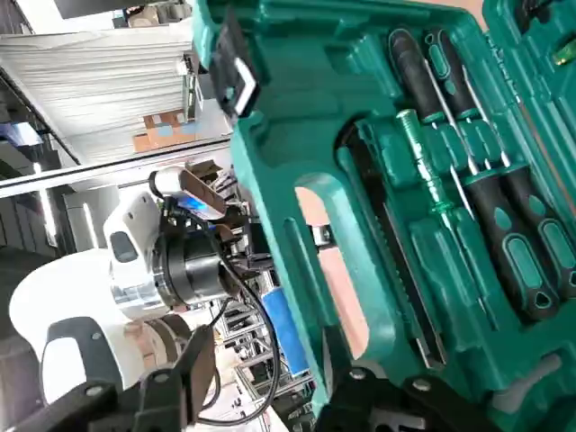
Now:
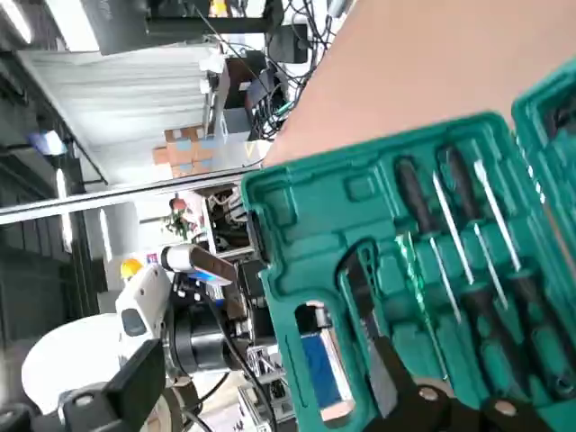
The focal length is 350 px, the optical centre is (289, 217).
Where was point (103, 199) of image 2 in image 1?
[84, 172]
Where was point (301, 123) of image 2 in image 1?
hidden
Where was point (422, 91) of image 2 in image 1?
hidden
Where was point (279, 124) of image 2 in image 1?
hidden
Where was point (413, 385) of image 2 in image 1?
on the gripper
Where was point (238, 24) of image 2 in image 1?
out of view
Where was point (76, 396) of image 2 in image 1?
on the gripper
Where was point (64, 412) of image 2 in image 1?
on the gripper
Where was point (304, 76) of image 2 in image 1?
hidden
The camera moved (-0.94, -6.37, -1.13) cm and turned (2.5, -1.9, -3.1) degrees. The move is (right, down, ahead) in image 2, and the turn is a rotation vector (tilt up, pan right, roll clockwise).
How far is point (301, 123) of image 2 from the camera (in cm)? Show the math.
In image 1: hidden, so can't triangulate
Estimated depth ~ 88.1 cm
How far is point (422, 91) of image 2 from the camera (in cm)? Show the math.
In image 1: hidden, so can't triangulate
Estimated depth ~ 47.0 cm
